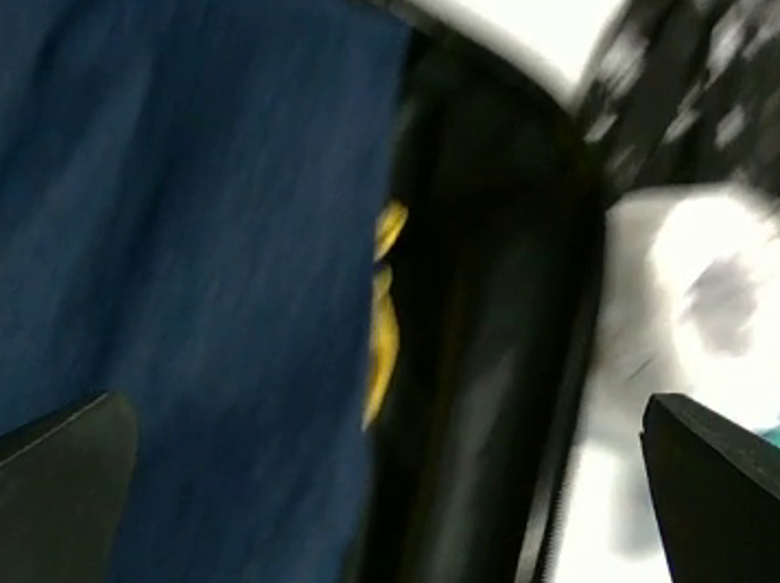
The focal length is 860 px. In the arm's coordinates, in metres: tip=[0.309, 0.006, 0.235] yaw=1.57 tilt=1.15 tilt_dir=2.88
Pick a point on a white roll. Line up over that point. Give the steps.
White roll: pixel (715, 284)
Where the gripper would land: (220, 438)
Gap right in the picture: about 0.258 m
Gap up in the picture: about 0.083 m
Picture right, in the arm's axes = (cos(yaw), sin(yaw)) = (cos(1.57), sin(1.57)) = (0.001, 1.000)
Picture up, in the arm's axes = (-sin(yaw), cos(yaw)) = (-1.000, 0.001)
Move = gap right * picture right + gap up * picture up = 0.258 * (0.001, 1.000) + 0.083 * (-1.000, 0.001) = (-0.083, 0.258) m
New position = tip + move = (0.309, 0.006) + (-0.083, 0.258) = (0.226, 0.264) m
Length of the move = sqrt((-0.083)^2 + 0.258^2) = 0.271 m
Lined up before the move (within 0.02 m)? 0.271 >= 0.02, so no
